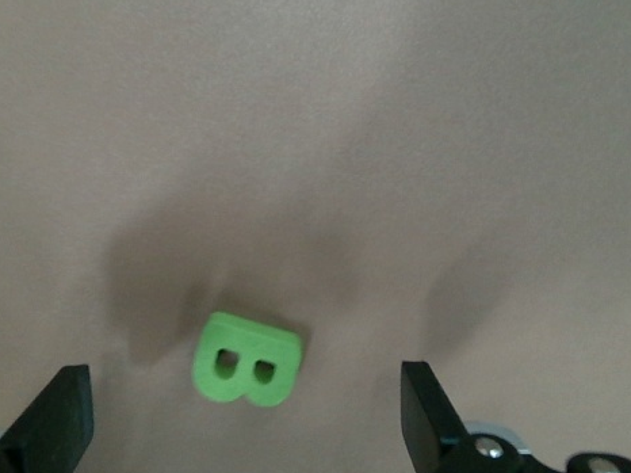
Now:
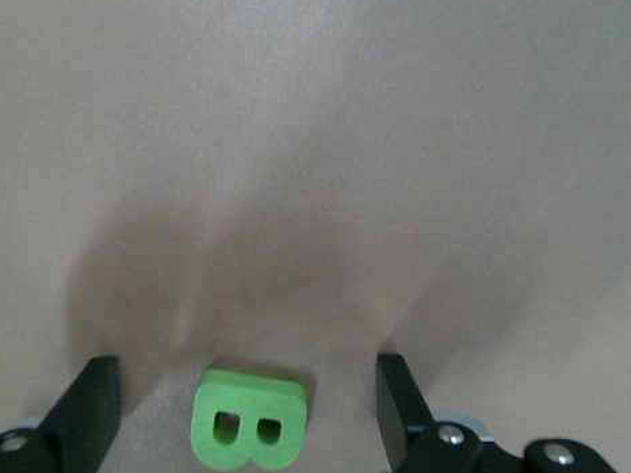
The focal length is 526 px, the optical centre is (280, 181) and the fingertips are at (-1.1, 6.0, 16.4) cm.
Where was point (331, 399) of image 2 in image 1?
[324, 350]
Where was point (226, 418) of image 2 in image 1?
[227, 356]
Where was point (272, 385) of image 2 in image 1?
[272, 332]
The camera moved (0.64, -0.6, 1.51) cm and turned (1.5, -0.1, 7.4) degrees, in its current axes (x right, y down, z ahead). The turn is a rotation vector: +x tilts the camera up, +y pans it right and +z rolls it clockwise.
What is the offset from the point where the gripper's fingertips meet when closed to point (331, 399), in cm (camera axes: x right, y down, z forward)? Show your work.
Same point in image 1: (324, 350)
Lens distortion: small
Without the rotation = (324, 350) rotated by (-1.5, 0.1, -7.4) degrees = (348, 358)
Shift in y = 358 - 399 = -41 px
Pixels from centre = 358 - 181 = 177 px
Depth = (focal length · move down - pixels from centre · move ahead) / shift = (526 · (-0.6) - 177 · 1.51) / (-41) = (-315.6 - 267.27) / (-41) = -582.87 / (-41) = 14.2 cm
Right of the camera = (x - centre x) · depth / focal length = (331 - 280) · 14.2 / 526 = 1.4 cm
Down from the camera = (y - centre y) · depth / focal length = (399 - 181) · 14.2 / 526 = 5.9 cm
From the fingertips = (right, down, depth) - fingertips = (1.4, 5.9, 14.2) - (-1.1, 6.0, 16.4) = (2.5, -0.1, -2.2) cm
Is that point where the fingertips would close? maybe
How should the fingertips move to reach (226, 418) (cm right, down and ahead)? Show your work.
Same point in image 1: (227, 356)
Lens distortion: small
Without the rotation = (227, 356) rotated by (-1.5, 0.1, -7.4) degrees = (252, 377)
Shift in y = 377 - 418 = -41 px
Pixels from centre = 377 - 181 = 196 px
Depth = (focal length · move down - pixels from centre · move ahead) / shift = (526 · (-0.6) - 196 · 1.51) / (-41) = (-315.6 - 295.96) / (-41) = -611.56 / (-41) = 14.9 cm
Right of the camera = (x - centre x) · depth / focal length = (226 - 280) · 14.9 / 526 = -1.5 cm
Down from the camera = (y - centre y) · depth / focal length = (418 - 181) · 14.9 / 526 = 6.7 cm
From the fingertips = (right, down, depth) - fingertips = (-1.5, 6.7, 14.9) - (-1.1, 6.0, 16.4) = (-0.4, 0.7, -1.5) cm
Is that point where the fingertips would close? yes
